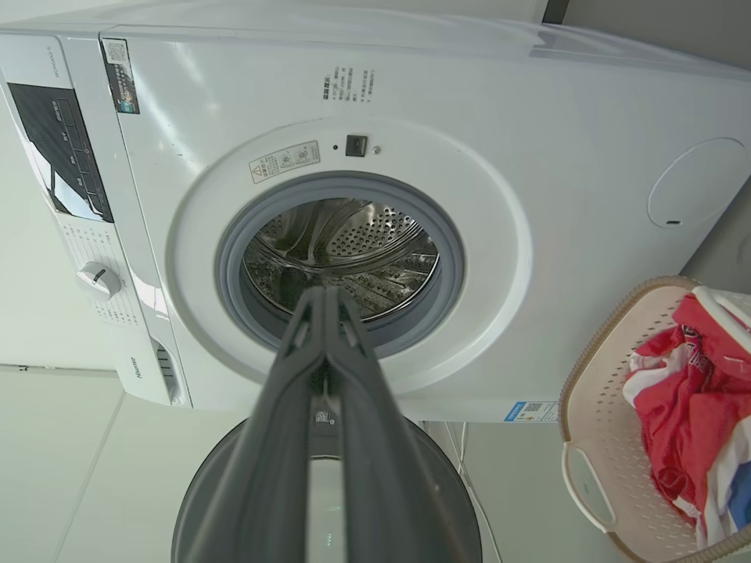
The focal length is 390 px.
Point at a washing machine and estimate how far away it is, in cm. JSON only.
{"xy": [467, 166], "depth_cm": 43.0}
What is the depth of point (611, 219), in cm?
45.1
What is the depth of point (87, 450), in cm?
129.8
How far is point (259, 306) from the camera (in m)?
0.613
